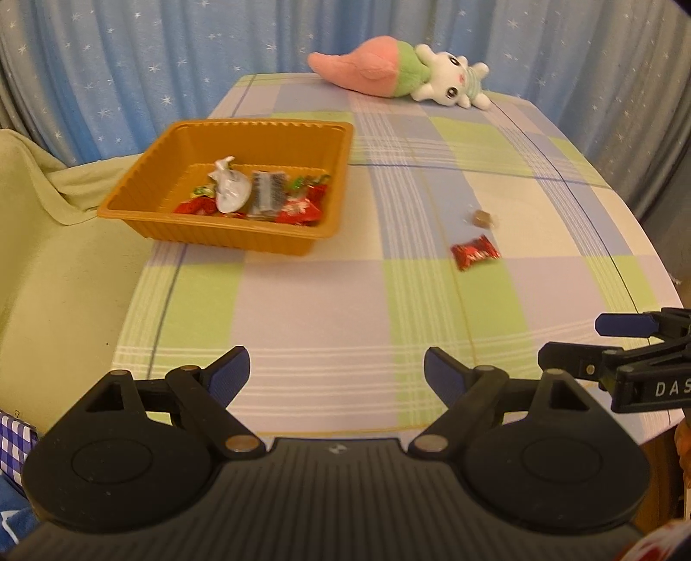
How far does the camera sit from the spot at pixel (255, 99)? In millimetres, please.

580 mm.

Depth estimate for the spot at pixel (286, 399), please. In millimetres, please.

247 mm.

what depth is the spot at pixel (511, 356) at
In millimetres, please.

272 mm.

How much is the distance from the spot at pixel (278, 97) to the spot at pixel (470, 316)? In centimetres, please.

55.7 cm.

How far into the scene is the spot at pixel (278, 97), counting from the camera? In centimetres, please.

58.4 cm.

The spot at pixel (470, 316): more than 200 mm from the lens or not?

Yes.

